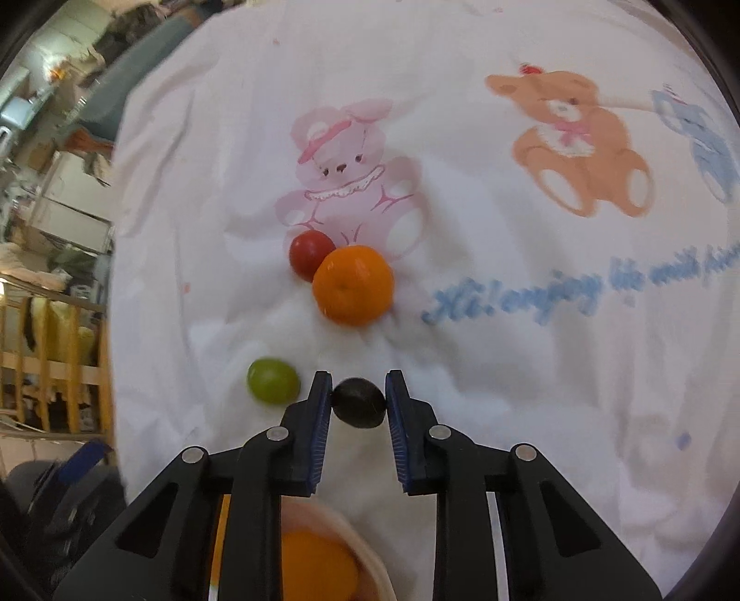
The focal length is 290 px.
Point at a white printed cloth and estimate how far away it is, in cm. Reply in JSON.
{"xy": [538, 161], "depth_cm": 12.7}
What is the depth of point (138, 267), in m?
0.240
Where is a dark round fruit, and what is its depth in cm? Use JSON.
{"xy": [358, 403], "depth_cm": 11.5}
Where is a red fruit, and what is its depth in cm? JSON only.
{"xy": [309, 249], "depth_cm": 16.5}
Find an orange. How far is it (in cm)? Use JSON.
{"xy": [353, 282], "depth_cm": 13.9}
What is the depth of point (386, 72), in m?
0.183
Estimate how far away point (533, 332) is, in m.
0.120
